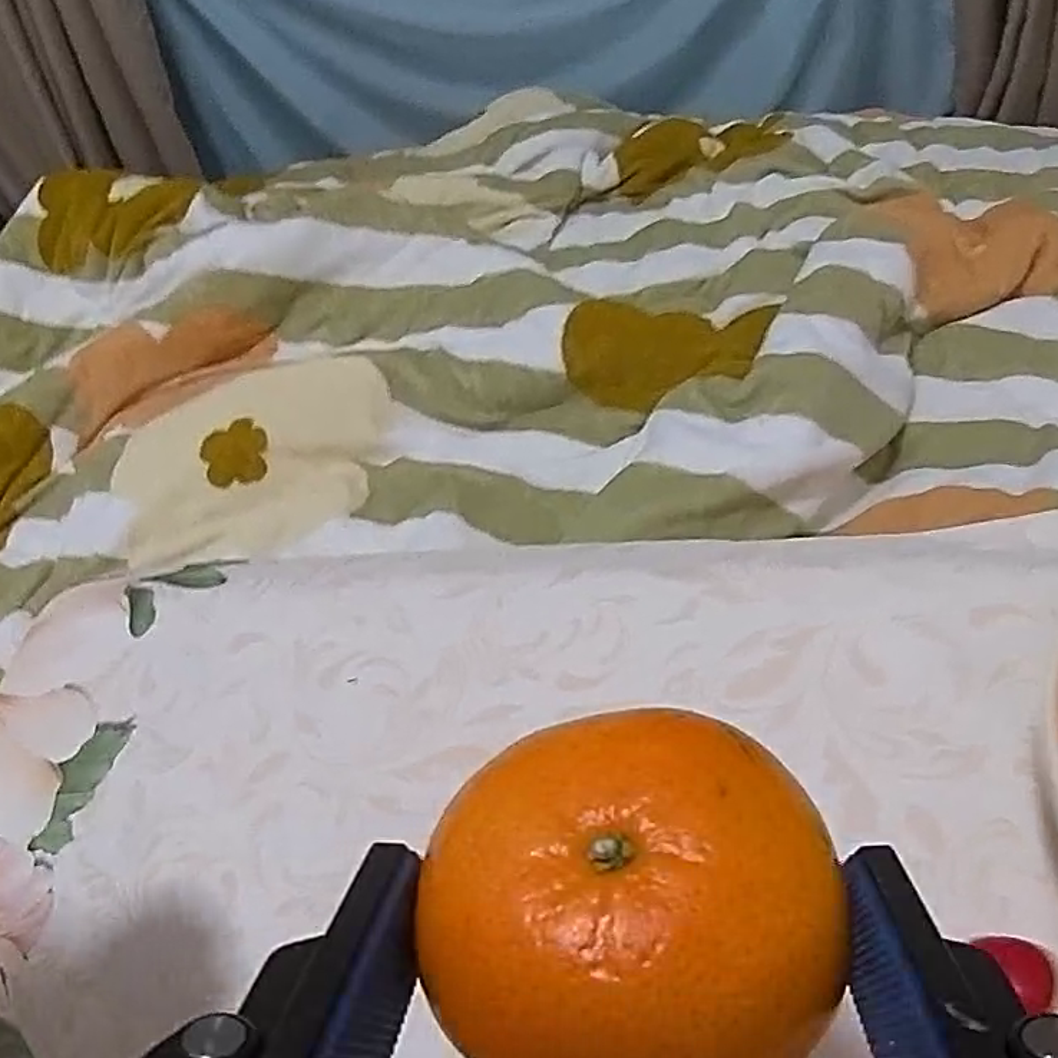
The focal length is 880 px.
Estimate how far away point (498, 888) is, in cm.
10.1
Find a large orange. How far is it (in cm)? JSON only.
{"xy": [628, 890], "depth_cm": 9.6}
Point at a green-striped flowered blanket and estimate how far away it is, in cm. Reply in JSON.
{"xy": [556, 321], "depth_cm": 70.7}
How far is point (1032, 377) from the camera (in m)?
0.669
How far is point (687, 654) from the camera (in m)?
0.311
